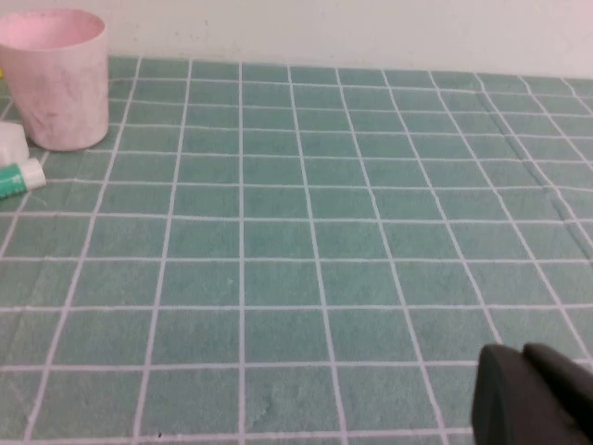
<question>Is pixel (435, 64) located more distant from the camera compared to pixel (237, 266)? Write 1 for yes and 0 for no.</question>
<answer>1</answer>
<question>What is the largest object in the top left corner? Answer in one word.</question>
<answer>Cup</answer>
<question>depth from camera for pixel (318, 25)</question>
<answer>around 21.7 inches</answer>
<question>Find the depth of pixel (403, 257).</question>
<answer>around 14.9 inches</answer>
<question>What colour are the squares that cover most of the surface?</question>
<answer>The squares are a muted green.</answer>
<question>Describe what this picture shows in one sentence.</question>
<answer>A green surface with a grid of pale pinkish lines has a pink cup and a few partly visible items at its left edge, with a dark gripper part in the bottom right corner.</answer>
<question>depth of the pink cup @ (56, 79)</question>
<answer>around 15.6 inches</answer>
